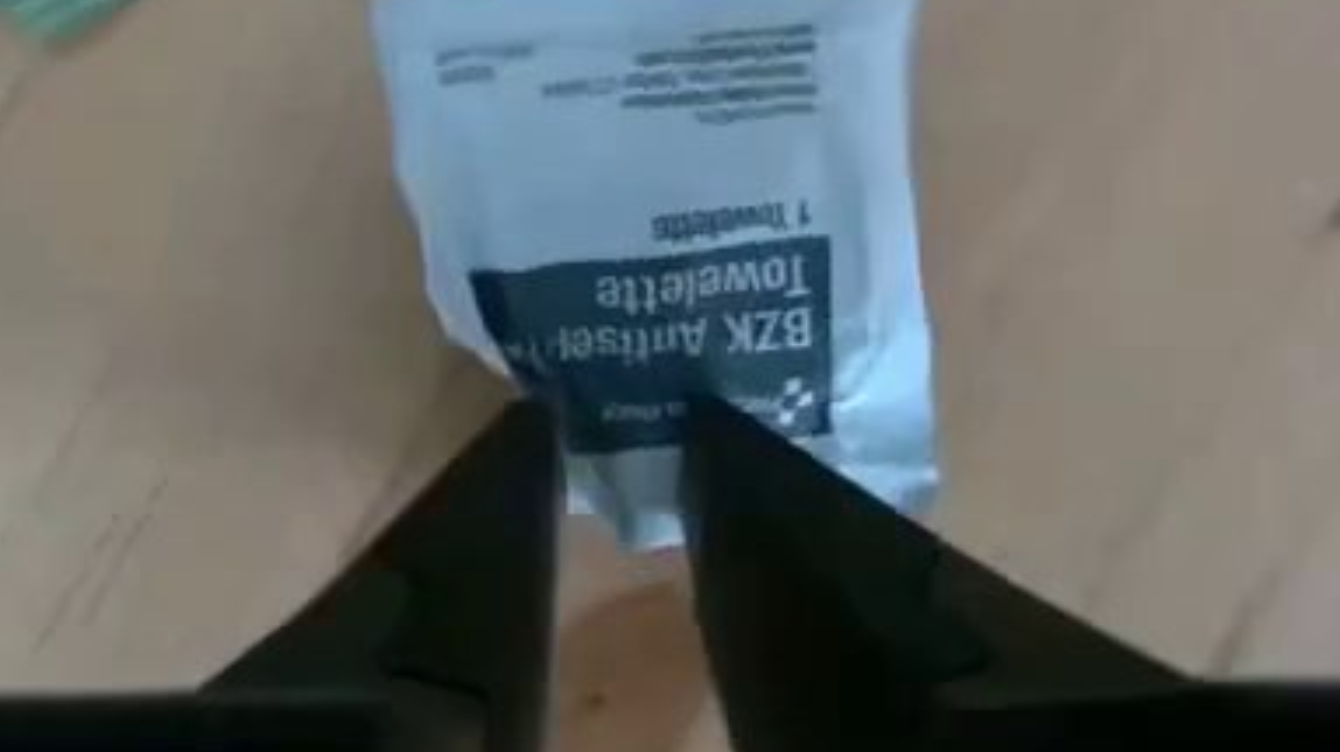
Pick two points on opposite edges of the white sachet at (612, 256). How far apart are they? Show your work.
Actual span: about 4.1 cm
Edges: (424, 272), (916, 232)
Apparent span = sqrt((916 - 424)^2 + (272 - 232)^2) = 494 px
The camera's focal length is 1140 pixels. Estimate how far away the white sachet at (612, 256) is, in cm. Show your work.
Depth = focal length * actual span / apparent span = 1140 * 4.1 / 494 = 9.5 cm
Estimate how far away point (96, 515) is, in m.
0.103
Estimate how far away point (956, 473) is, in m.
0.100
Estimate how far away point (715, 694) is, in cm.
10.2
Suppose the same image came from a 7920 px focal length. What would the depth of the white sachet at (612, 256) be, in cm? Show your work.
Depth = focal length * actual span / apparent span = 7920 * 4.1 / 494 = 65.7 cm
